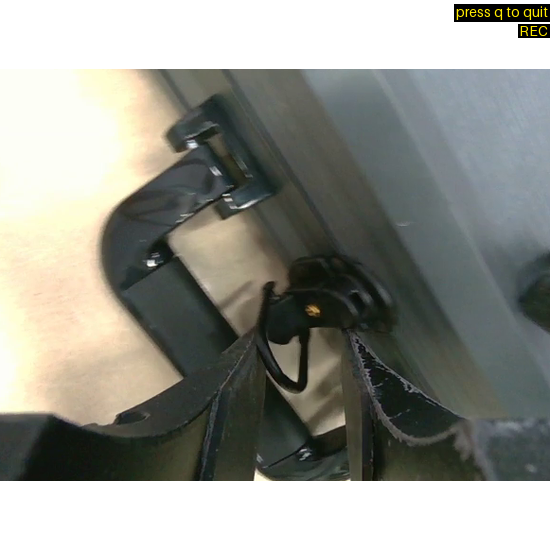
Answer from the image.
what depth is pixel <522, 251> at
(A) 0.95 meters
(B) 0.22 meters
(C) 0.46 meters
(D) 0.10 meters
(D) 0.10 meters
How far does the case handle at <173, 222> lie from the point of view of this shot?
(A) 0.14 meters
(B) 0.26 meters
(A) 0.14 meters
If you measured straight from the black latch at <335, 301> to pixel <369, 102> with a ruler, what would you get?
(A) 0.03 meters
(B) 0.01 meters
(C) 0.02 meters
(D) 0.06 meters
(D) 0.06 meters
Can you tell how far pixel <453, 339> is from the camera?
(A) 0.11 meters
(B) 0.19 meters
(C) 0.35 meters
(A) 0.11 meters
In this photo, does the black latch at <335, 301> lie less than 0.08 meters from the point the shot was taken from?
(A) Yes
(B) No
(B) No
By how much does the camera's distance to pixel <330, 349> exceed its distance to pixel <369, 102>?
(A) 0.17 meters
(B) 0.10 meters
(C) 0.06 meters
(B) 0.10 meters
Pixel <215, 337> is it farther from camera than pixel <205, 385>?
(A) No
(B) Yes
(B) Yes
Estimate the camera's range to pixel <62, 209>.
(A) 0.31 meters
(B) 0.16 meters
(B) 0.16 meters
